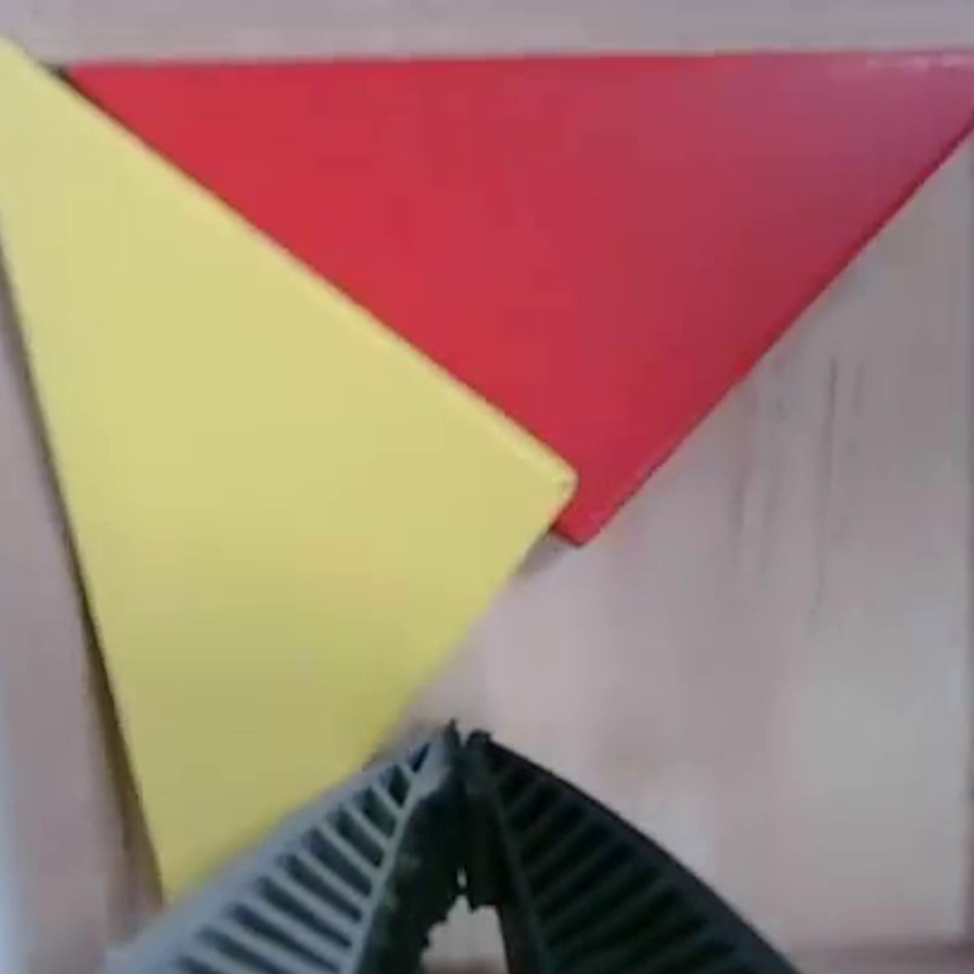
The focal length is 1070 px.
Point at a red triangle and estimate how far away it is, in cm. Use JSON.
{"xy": [572, 239], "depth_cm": 11.2}
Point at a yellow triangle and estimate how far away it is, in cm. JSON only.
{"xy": [265, 501], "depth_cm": 11.2}
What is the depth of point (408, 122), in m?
0.109
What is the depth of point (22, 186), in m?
0.107
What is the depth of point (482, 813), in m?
0.112
